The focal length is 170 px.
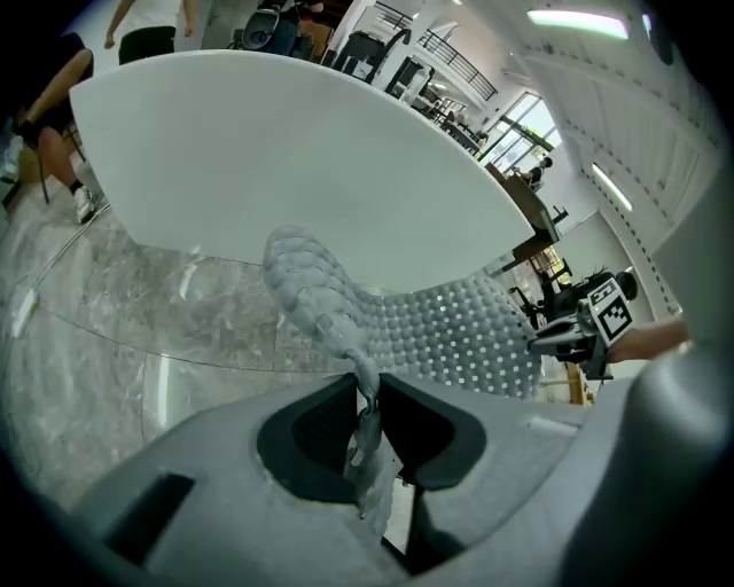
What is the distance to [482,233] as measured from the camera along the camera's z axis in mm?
461

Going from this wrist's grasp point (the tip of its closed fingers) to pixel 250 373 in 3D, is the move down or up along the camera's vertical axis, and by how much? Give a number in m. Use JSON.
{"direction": "down", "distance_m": 0.184}

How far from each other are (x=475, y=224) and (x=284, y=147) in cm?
49.7

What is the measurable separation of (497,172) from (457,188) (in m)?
3.925

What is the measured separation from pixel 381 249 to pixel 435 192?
0.751 feet

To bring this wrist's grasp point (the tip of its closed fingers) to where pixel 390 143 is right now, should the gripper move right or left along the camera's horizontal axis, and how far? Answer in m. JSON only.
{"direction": "right", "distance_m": 0.035}

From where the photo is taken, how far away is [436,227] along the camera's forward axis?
1.451ft

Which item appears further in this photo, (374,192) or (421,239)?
(421,239)

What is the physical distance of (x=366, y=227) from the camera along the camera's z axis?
17.16 inches

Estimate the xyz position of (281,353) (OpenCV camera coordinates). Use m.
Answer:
(-0.254, 0.192, 0.470)

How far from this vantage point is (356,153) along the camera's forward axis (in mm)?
262

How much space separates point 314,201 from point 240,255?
338mm

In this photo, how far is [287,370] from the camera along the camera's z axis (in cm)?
45.7

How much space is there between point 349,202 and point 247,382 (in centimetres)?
54.4

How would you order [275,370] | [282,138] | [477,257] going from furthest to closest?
[477,257]
[275,370]
[282,138]

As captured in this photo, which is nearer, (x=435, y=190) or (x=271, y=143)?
(x=271, y=143)

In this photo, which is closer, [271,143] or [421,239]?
[271,143]

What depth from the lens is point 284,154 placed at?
246 millimetres

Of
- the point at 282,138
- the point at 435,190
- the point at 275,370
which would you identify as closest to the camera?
the point at 282,138

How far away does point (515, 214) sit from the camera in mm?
387

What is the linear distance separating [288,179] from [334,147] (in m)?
0.113

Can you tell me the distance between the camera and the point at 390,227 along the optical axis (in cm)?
43.9

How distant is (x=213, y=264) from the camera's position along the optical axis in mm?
468

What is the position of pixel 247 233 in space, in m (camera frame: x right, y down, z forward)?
(-0.328, -0.156, 0.408)

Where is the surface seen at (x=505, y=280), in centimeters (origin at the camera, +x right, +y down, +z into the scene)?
(163.7, -11.1, 171.0)

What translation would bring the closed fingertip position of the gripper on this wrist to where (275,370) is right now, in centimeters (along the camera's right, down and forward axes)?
(-27.1, 18.3, 33.2)

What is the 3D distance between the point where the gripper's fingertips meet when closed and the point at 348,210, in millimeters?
366
